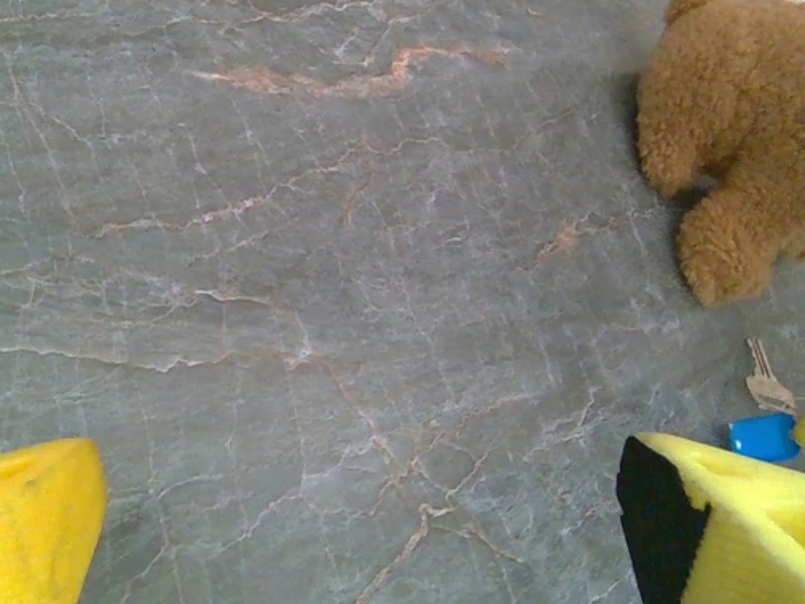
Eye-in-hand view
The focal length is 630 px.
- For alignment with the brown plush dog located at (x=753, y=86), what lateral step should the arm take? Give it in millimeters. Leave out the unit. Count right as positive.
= 200
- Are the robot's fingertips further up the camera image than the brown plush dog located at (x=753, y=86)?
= no
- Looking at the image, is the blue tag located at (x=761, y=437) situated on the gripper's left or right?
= right
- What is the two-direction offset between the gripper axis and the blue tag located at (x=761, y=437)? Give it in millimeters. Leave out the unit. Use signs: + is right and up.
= 198, -151
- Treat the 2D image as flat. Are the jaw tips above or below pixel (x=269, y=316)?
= below
